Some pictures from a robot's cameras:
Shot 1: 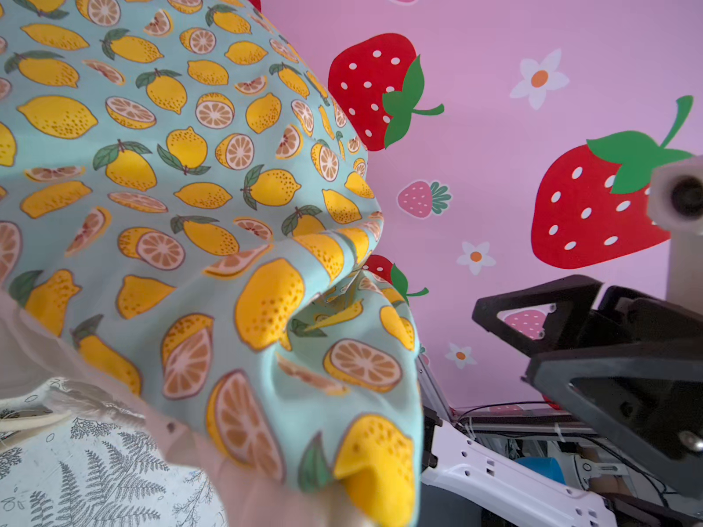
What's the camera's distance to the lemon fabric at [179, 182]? 0.138 metres
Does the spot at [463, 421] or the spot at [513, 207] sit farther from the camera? the spot at [463, 421]
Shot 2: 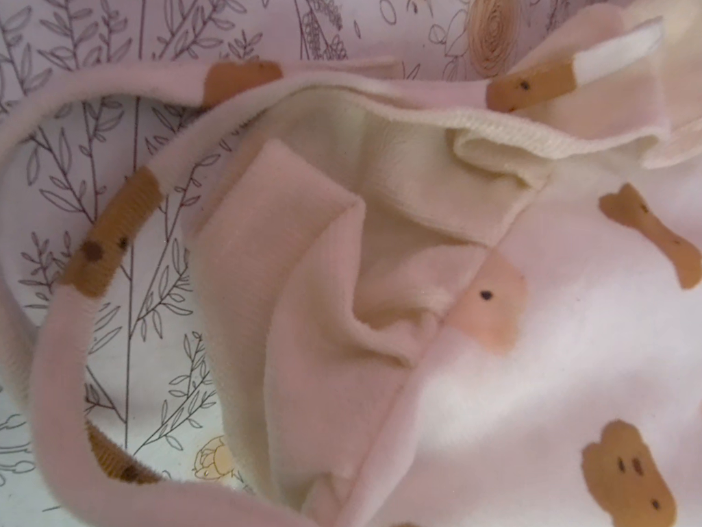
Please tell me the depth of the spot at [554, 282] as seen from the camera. 0.125 metres
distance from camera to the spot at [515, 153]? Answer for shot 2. 0.128 metres
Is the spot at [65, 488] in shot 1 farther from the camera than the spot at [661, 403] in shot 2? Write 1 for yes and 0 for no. 1
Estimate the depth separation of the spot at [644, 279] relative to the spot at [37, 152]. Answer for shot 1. 0.374 metres
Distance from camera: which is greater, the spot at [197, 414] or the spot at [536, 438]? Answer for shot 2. the spot at [197, 414]
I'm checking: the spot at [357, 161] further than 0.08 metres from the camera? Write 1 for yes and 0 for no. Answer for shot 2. 1
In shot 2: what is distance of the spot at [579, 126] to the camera 0.151 metres
